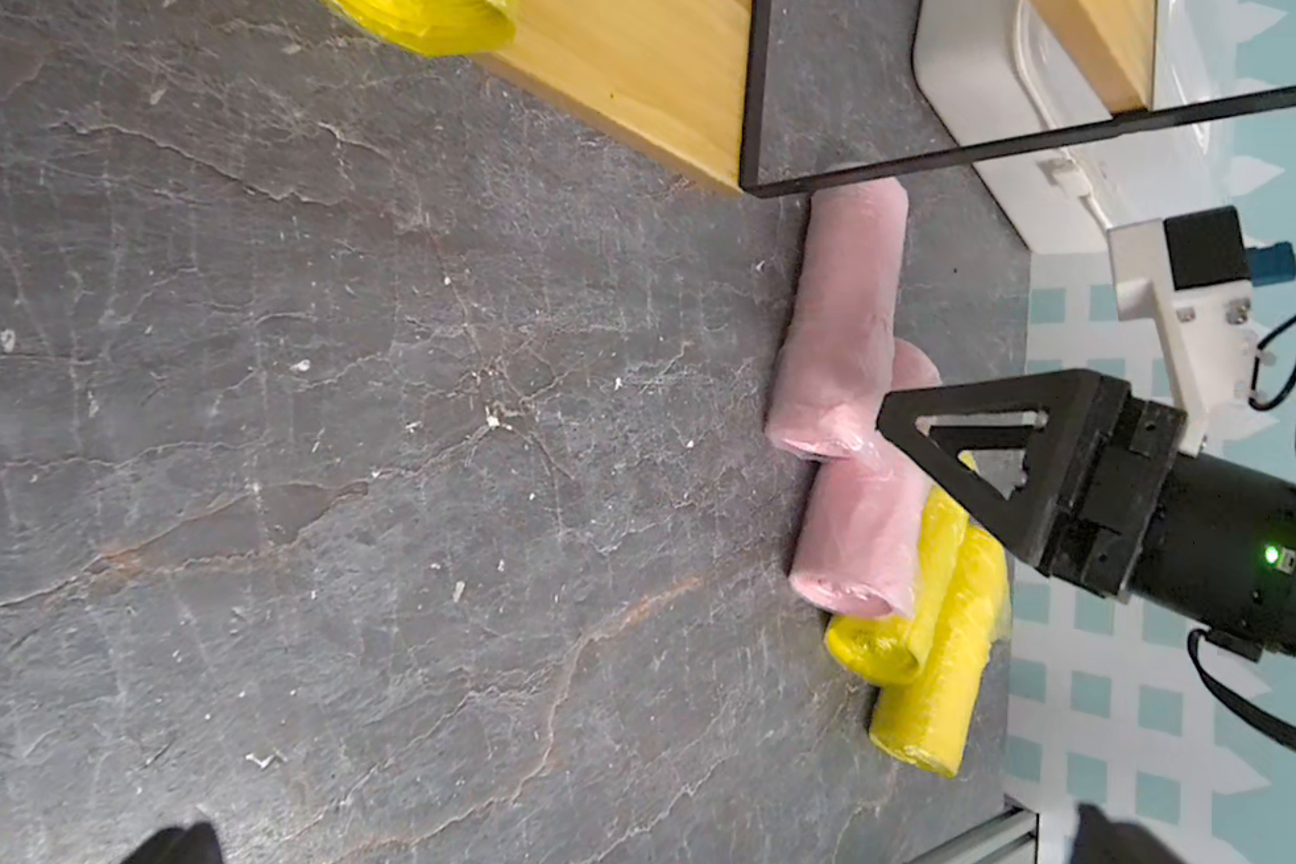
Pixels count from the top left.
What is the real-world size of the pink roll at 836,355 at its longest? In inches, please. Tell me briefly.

The span of the pink roll at 836,355 along its longest direction is 5 in.

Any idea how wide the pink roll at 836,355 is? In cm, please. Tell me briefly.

The pink roll at 836,355 is roughly 5 cm across.

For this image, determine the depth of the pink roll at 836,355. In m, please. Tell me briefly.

In camera coordinates, the pink roll at 836,355 has a depth of 0.41 m.

